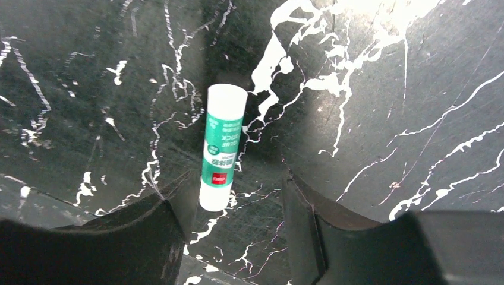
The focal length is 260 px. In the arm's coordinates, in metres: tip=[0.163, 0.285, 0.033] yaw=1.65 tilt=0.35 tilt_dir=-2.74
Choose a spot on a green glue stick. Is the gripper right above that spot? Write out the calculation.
Green glue stick: at (226, 94)
Spot straight below the gripper: (243, 156)
Gap right in the picture ≈ -0.005 m
Gap up in the picture ≈ 0.047 m
Picture right, in the arm's axes = (cos(yaw), sin(yaw)) = (cos(1.65), sin(1.65)) = (-0.079, 0.997)
Picture up, in the arm's axes = (-sin(yaw), cos(yaw)) = (-0.997, -0.079)
Move = gap right · picture right + gap up · picture up = -0.005 · (-0.079, 0.997) + 0.047 · (-0.997, -0.079) = (-0.046, -0.009) m
Goal = tip + move = (0.163, 0.285) + (-0.046, -0.009) = (0.117, 0.276) m
Distance to move = √((-0.046)² + (-0.009)²) = 0.047 m
Lined up (within 0.02 m)? 0.047 ≥ 0.02, so no
